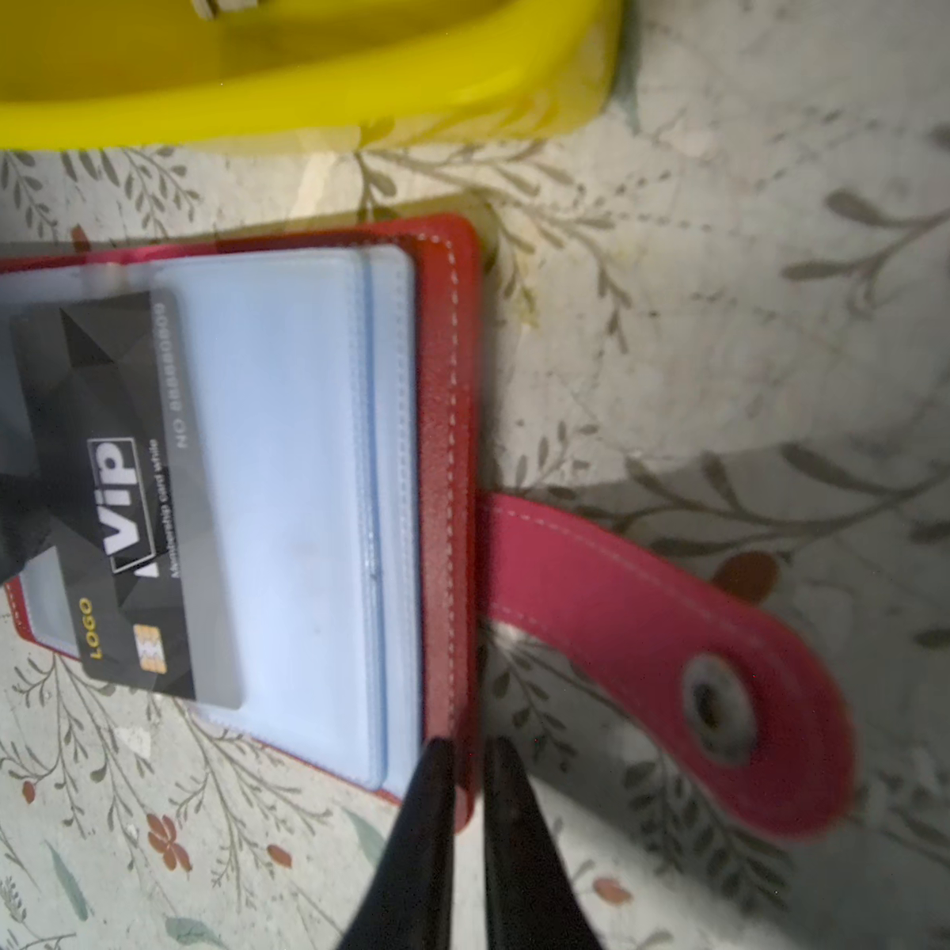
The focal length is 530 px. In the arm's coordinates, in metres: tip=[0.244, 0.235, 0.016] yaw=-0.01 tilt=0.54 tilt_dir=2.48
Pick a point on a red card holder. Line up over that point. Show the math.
Red card holder: pixel (436, 239)
Going straight down, the gripper lands at: (480, 766)
Gap right in the image: about -0.006 m
Gap up in the image: about 0.084 m
Image right, in the arm's axes = (cos(yaw), sin(yaw)) = (cos(-0.01), sin(-0.01)) = (1.000, -0.010)
Image up, in the arm's axes = (-sin(yaw), cos(yaw)) = (0.010, 1.000)
Move = gap right * image right + gap up * image up = -0.006 * (1.000, -0.010) + 0.084 * (0.010, 1.000) = (-0.005, 0.084) m
New position = tip + move = (0.244, 0.235) + (-0.005, 0.084) = (0.239, 0.319) m
Distance to move = sqrt((-0.005)^2 + 0.084^2) = 0.084 m
Lined up before moving (within 0.02 m)? 0.084 >= 0.02, so no
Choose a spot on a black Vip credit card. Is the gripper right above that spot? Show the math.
Black Vip credit card: pixel (88, 367)
Going straight down, the gripper lands at: (480, 766)
Gap right in the image: about -0.084 m
Gap up in the image: about 0.066 m
Image right, in the arm's axes = (cos(yaw), sin(yaw)) = (cos(-0.01), sin(-0.01)) = (1.000, -0.010)
Image up, in the arm's axes = (-sin(yaw), cos(yaw)) = (0.010, 1.000)
Move = gap right * image right + gap up * image up = -0.084 * (1.000, -0.010) + 0.066 * (0.010, 1.000) = (-0.083, 0.067) m
New position = tip + move = (0.244, 0.235) + (-0.083, 0.067) = (0.161, 0.302) m
Distance to move = sqrt((-0.083)^2 + 0.067^2) = 0.107 m
Lined up (within 0.02 m)? 0.107 >= 0.02, so no
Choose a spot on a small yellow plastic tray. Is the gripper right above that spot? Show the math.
Small yellow plastic tray: pixel (51, 74)
Going straight down, the gripper lands at: (480, 766)
Gap right in the image: about -0.052 m
Gap up in the image: about 0.103 m
Image right, in the arm's axes = (cos(yaw), sin(yaw)) = (cos(-0.01), sin(-0.01)) = (1.000, -0.010)
Image up, in the arm's axes = (-sin(yaw), cos(yaw)) = (0.010, 1.000)
Move = gap right * image right + gap up * image up = -0.052 * (1.000, -0.010) + 0.103 * (0.010, 1.000) = (-0.051, 0.104) m
New position = tip + move = (0.244, 0.235) + (-0.051, 0.104) = (0.193, 0.339) m
Distance to move = sqrt((-0.051)^2 + 0.104^2) = 0.116 m
Lined up (within 0.02 m)? 0.116 >= 0.02, so no
